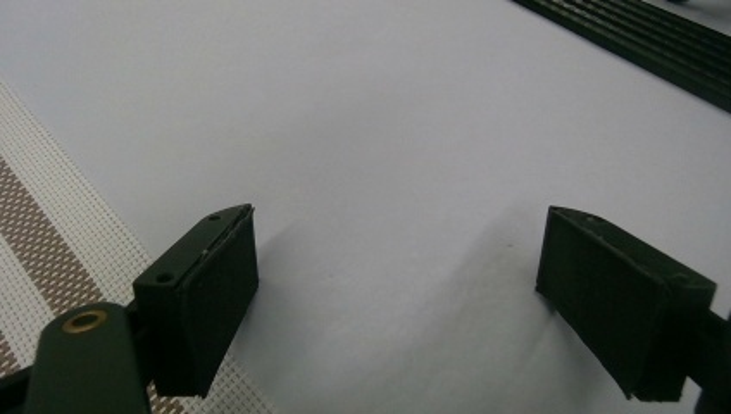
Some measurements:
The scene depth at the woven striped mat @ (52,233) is 0.108 m.
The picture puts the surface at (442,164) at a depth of 0.119 m.
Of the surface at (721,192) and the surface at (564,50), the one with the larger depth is the surface at (564,50).
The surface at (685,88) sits 0.134 m from the camera.
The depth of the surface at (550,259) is 0.085 m.
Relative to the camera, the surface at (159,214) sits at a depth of 0.111 m.
